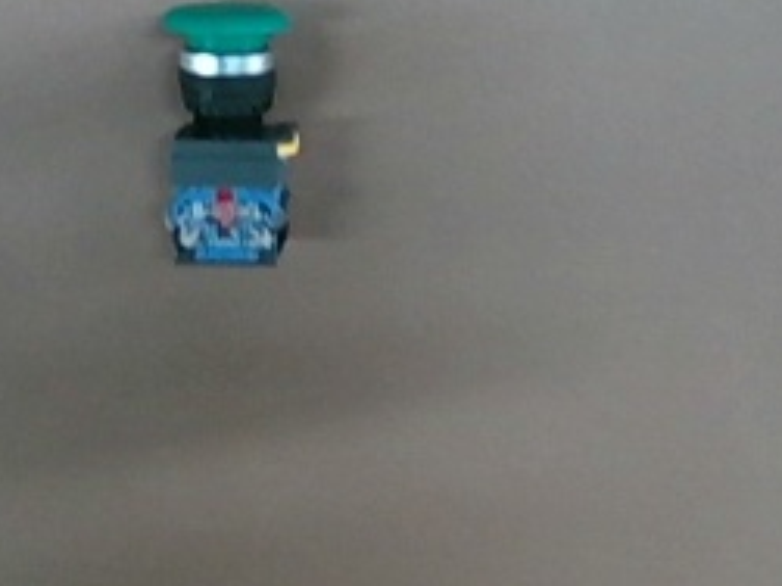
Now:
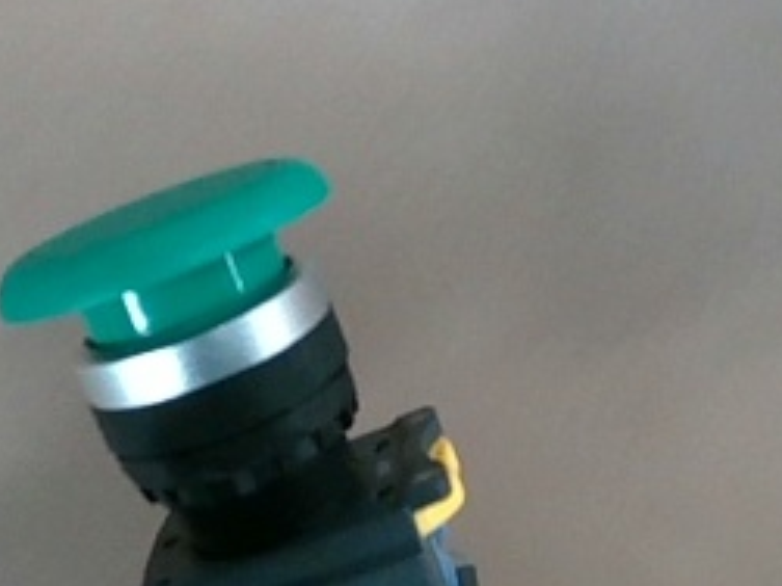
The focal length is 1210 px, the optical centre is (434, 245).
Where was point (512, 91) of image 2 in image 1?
[101, 176]
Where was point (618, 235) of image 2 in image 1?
[131, 277]
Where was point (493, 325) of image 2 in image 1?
[44, 294]
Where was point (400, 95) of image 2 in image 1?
[40, 150]
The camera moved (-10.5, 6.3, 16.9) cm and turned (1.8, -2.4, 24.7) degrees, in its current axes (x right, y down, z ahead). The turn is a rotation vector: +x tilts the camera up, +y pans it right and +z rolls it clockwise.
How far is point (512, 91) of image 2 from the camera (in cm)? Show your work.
Same point in image 1: (101, 176)
Lens distortion: small
With the camera's turn undone = (101, 176) rotated by (-1.8, 2.4, -24.7) degrees = (163, 347)
Disparity in x = 163 - 512 = -349 px
Pixels from centre = 163 - 434 = -271 px
Depth = (focal length × move right - pixels from centre × move ahead) / disparity = (1210 × (-10.5) - (-271) × 16.9) / (-349) = (-12705 - (-4579.9)) / (-349) = -8125.1 / (-349) = 23.3 cm
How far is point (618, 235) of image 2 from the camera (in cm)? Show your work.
Same point in image 1: (131, 277)
Lens distortion: small
With the camera's turn undone = (131, 277) rotated by (-1.8, 2.4, -24.7) degrees = (231, 426)
Disparity in x = 231 - 618 = -387 px
Pixels from centre = 231 - 434 = -203 px
Depth = (focal length × move right - pixels from centre × move ahead) / disparity = (1210 × (-10.5) - (-203) × 16.9) / (-387) = (-12705 - (-3430.7)) / (-387) = -9274.3 / (-387) = 24.0 cm
